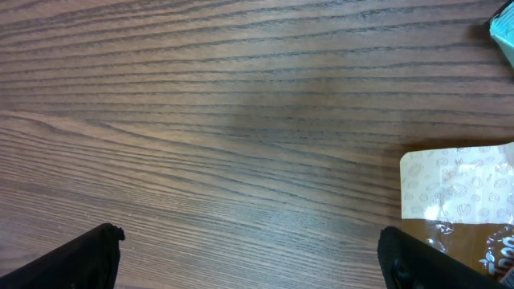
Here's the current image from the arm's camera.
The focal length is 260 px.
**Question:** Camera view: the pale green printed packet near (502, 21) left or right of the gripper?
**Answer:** Right.

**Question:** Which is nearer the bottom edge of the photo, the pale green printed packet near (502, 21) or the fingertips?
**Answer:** The fingertips.

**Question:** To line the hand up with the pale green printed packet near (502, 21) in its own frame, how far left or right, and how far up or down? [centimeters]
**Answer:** 12.0 centimeters right and 7.3 centimeters up.

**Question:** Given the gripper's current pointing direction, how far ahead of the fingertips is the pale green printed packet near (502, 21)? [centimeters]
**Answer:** 6.9 centimeters.

